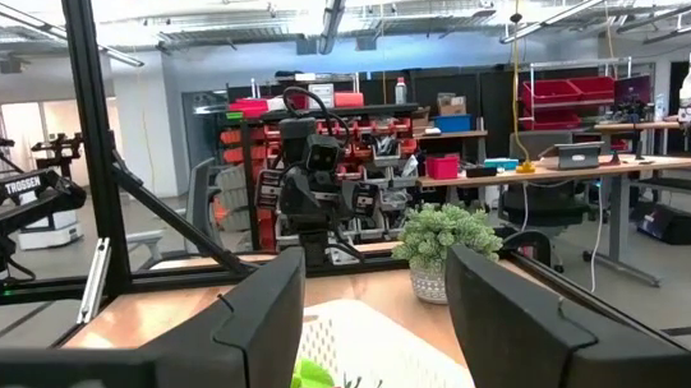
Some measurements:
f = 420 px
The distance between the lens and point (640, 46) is 5.3 m.
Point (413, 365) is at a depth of 0.3 m.
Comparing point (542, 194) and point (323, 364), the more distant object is point (542, 194).
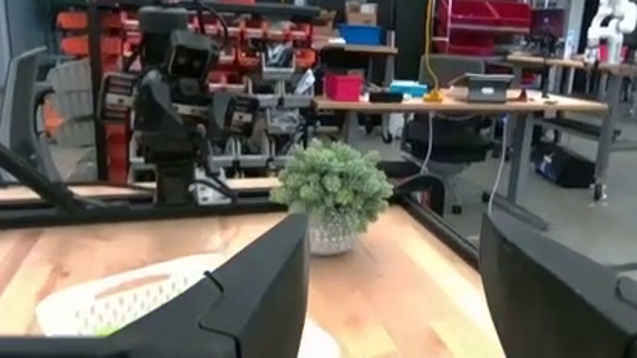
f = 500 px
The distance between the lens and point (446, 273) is 0.6 m.
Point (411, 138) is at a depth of 3.2 m.
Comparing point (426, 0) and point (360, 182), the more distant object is point (426, 0).
